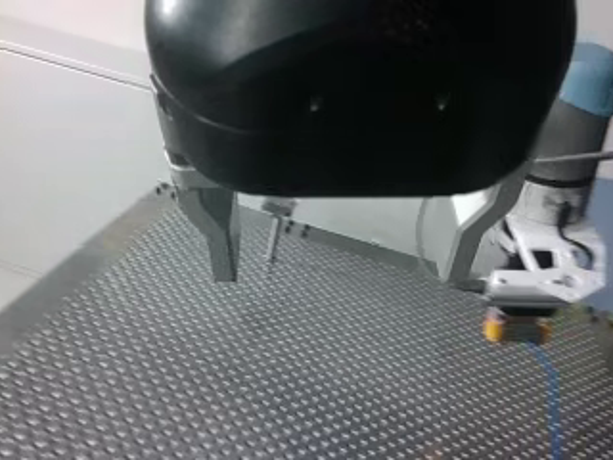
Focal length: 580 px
Q1. Is distance camera to point x=242, y=393 smaller than 140 centimeters?
A1. yes

Q2. Is distance camera to point x=213, y=357 smaller than 140 centimeters?
A2. yes

Q3. Is distance camera to point x=317, y=378 smaller than 40 centimeters?
A3. no

Q4. Is distance camera to point x=196, y=322 smaller than 100 centimeters?
A4. yes

Q5. Is distance camera to point x=215, y=432 smaller than 100 centimeters?
A5. yes

Q6. Is distance camera to point x=22, y=225 smaller than 400 centimeters?
A6. yes

Q7. What is the distance between the camera and point x=136, y=29?
A7. about 146.0 centimeters

Q8. I'd like to know the distance between point x=213, y=357 and point x=196, y=322.
A8. about 6.7 centimeters

